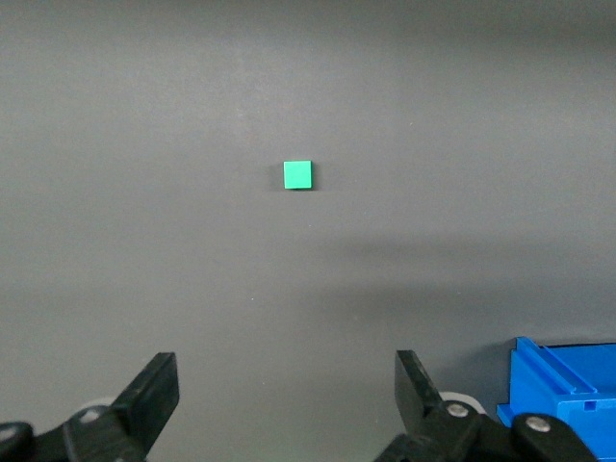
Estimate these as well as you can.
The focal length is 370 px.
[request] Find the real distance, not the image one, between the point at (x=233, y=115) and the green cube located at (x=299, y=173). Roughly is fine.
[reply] 5 in
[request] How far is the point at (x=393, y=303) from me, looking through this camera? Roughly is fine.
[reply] 22 in
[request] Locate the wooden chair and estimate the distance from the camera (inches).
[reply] no wooden chair visible
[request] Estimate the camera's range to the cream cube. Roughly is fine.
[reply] cream cube not found
